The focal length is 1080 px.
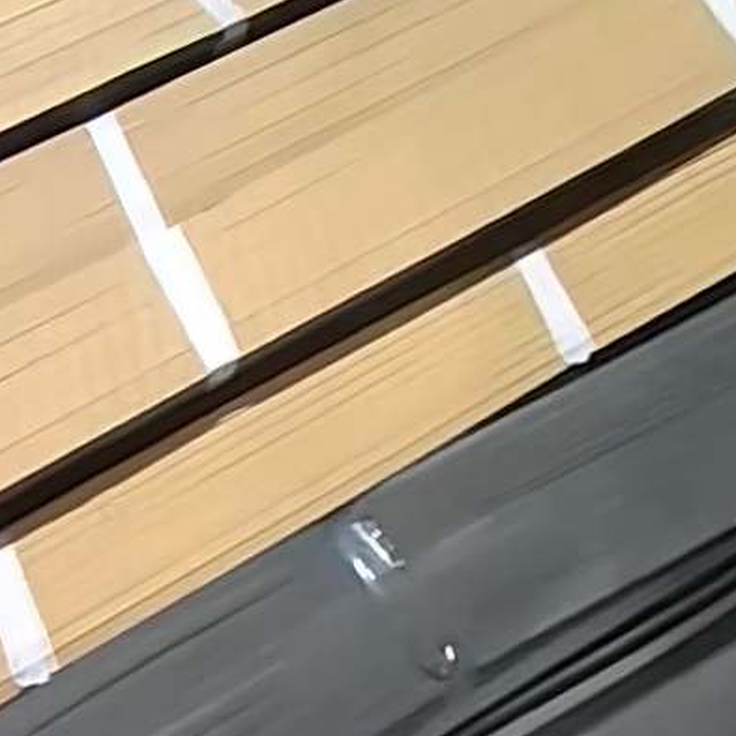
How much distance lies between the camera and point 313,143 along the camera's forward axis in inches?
26.09

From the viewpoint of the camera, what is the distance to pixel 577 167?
0.68 m

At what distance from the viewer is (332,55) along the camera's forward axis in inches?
27.26

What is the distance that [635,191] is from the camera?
727mm

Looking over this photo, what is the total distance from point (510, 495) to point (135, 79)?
1.092 feet

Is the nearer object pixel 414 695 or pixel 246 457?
pixel 414 695

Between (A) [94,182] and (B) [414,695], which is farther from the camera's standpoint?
(A) [94,182]

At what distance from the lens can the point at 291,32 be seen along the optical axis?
685 mm

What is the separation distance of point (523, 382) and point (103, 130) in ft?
0.97

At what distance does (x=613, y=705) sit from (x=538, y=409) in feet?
0.60

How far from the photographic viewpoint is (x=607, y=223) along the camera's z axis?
716 mm

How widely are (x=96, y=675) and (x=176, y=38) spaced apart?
1.263 ft

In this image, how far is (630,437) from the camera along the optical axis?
63.9 centimetres

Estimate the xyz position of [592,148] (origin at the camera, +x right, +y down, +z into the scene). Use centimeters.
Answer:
(13.4, -13.6, 68.5)

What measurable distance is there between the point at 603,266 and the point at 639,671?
24.2 centimetres

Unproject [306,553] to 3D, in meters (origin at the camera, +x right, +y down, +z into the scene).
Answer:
(-0.035, 0.098, 0.588)

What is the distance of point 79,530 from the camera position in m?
0.58

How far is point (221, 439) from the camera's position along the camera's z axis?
616mm

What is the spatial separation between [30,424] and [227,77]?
259 mm

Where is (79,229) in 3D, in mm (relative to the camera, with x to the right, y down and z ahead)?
(-169, -82, 613)

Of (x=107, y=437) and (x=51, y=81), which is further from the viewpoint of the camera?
(x=51, y=81)
